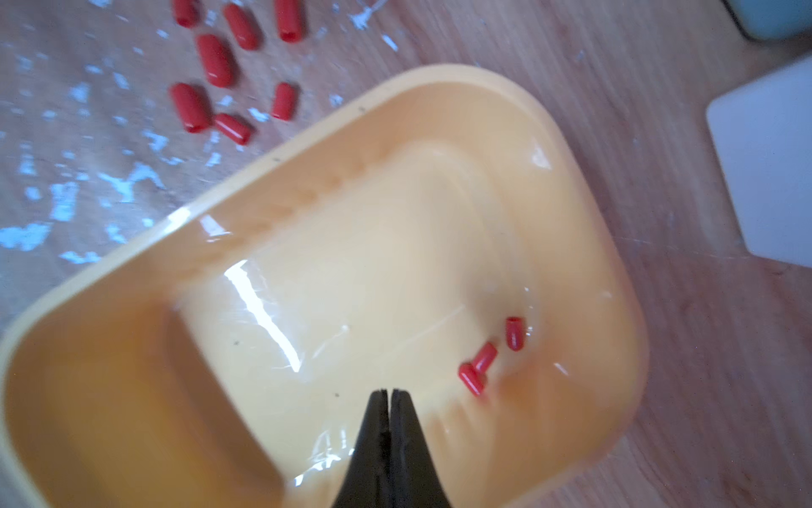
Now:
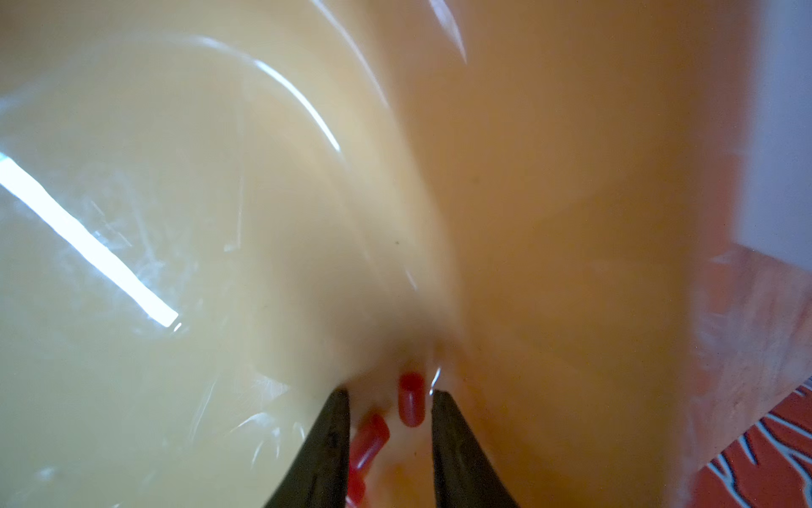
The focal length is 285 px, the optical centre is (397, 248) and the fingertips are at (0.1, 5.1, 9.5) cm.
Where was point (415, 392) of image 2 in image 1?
[516, 328]
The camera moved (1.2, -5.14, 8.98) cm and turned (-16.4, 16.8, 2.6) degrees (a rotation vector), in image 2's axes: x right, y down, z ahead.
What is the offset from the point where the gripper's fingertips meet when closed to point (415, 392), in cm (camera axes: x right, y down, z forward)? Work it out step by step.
Match in image 1: (516, 328)
Lens distortion: small
Without the rotation = (516, 328) rotated by (16.4, -16.8, -2.6) degrees = (425, 238)
Parallax in y = 238 - 392 = -154 px
Pixels from centre = 238 - 248 = -10 px
Depth = (focal length · move down - pixels from centre · move ahead) / parallax = (285 · (-5.14) - (-10) · 8.98) / (-154) = (-1464.9 - (-89.8)) / (-154) = -1375.1 / (-154) = 8.9 cm
Right of the camera ≈ 0.6 cm
Down from the camera ≈ 4.2 cm
From the fingertips = (right, down, depth) - fingertips = (0.6, 4.2, 8.9) - (0.1, 5.1, 9.5) = (0.5, -0.9, -0.6) cm
If I closed now, would that point be between the fingertips? maybe
